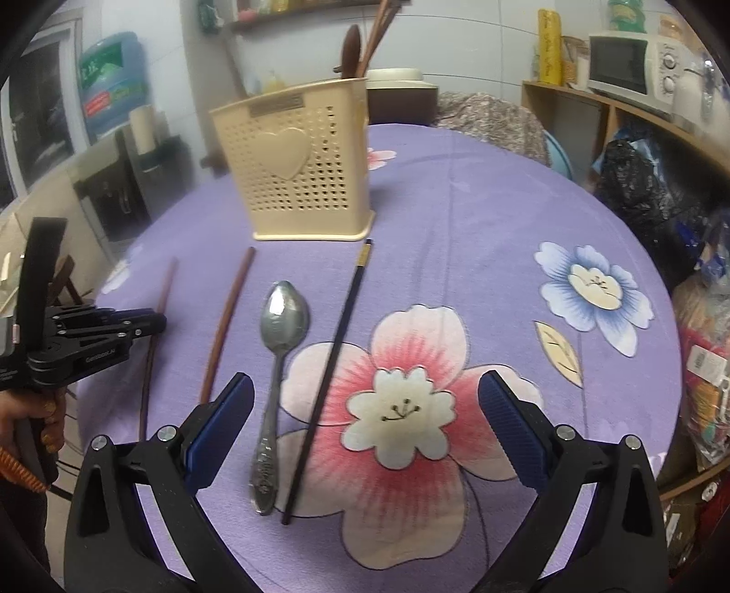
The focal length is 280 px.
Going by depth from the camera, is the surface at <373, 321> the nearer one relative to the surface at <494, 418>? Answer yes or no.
No
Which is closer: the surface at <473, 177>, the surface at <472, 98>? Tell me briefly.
The surface at <473, 177> is the nearer one.
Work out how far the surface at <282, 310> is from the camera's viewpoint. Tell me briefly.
Its depth is about 19.2 cm.
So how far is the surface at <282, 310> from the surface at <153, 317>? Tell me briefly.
Just about 12.9 cm.
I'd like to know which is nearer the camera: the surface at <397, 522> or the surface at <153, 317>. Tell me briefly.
I'd say the surface at <397, 522>.
